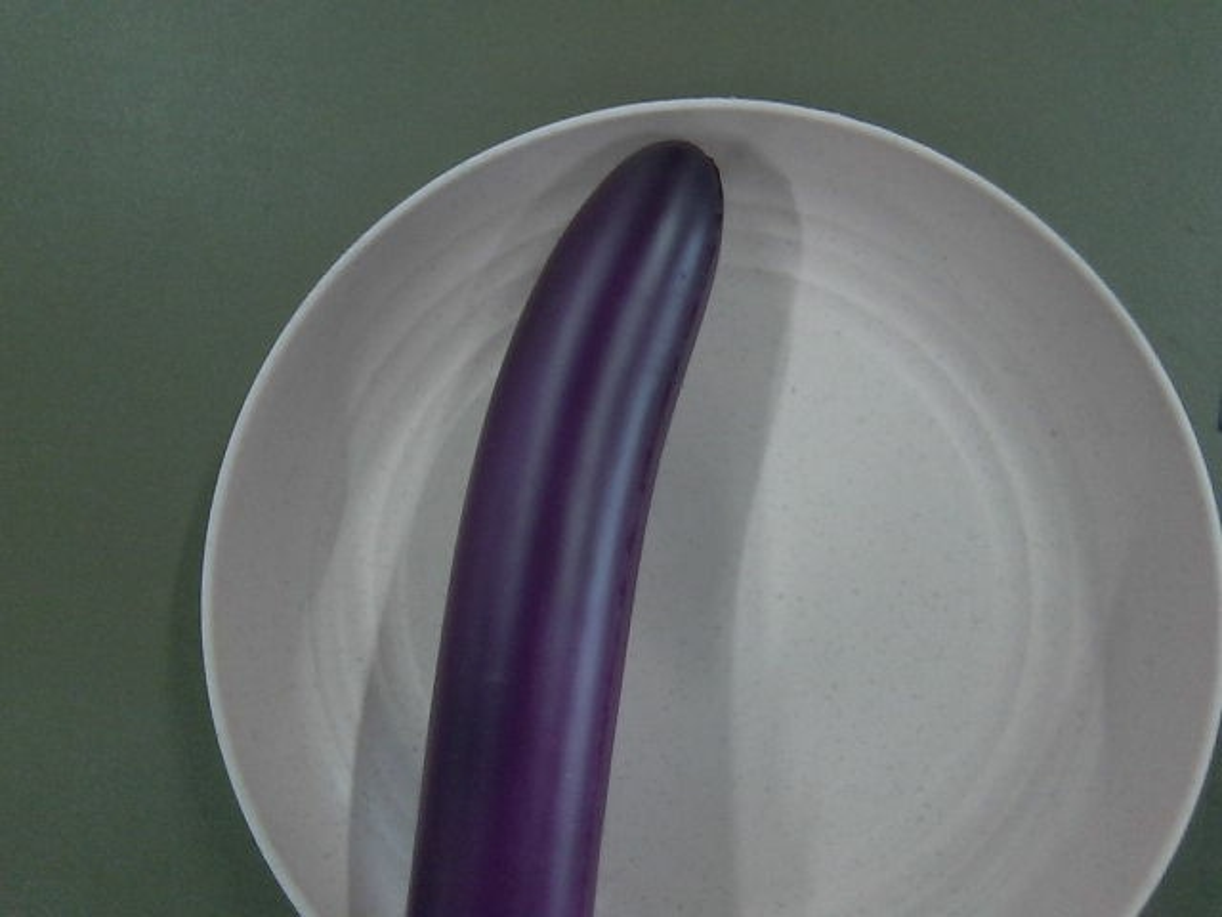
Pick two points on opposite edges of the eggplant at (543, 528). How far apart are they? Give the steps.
Real size: about 3.9 cm
Edge pixels: (463, 513), (640, 547)
Size in pixels = sqrt((640 - 463)^2 + (547 - 513)^2) = 180 px
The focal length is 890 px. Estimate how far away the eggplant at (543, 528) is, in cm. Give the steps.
Depth = focal length * real size / size in pixels = 890 * 3.9 / 180 = 19.3 cm
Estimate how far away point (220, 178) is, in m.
0.25
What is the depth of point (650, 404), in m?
0.20
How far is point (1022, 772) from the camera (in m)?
0.21
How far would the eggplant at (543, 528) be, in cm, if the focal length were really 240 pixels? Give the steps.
Depth = focal length * real size / size in pixels = 240 * 3.9 / 180 = 5.2 cm
